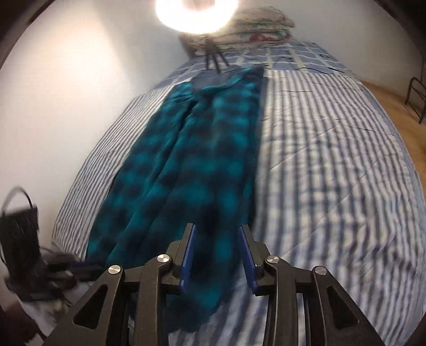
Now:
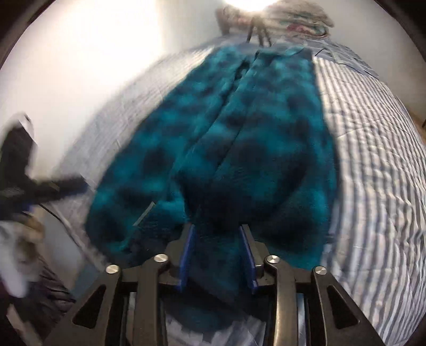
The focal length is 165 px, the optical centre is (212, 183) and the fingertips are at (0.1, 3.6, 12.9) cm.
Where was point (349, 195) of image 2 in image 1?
[273, 230]
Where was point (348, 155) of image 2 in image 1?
[279, 186]
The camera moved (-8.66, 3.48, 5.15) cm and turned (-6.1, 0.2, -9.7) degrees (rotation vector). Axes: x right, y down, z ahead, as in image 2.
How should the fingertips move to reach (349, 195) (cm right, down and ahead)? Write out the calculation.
In image 1: (273, 230)
Lens distortion: too large to triangulate
Estimated depth ≈ 13.3 cm
Right of the camera ≈ 14.9 cm
Down from the camera ≈ 1.3 cm
From the fingertips = (right, down, depth) - fingertips = (14.9, 1.3, 13.3) - (0.1, 3.6, 12.9) = (14.8, -2.3, 0.4) cm
If I closed now, would that point be between the fingertips? no
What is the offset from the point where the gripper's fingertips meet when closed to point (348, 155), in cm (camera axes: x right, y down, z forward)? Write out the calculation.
In image 1: (279, 186)
Lens distortion: too large to triangulate
Estimated depth ≈ 15.7 cm
Right of the camera ≈ 17.5 cm
Down from the camera ≈ -3.7 cm
From the fingertips = (right, down, depth) - fingertips = (17.5, -3.7, 15.7) - (0.1, 3.6, 12.9) = (17.4, -7.3, 2.8) cm
If I closed now, would that point be between the fingertips? no
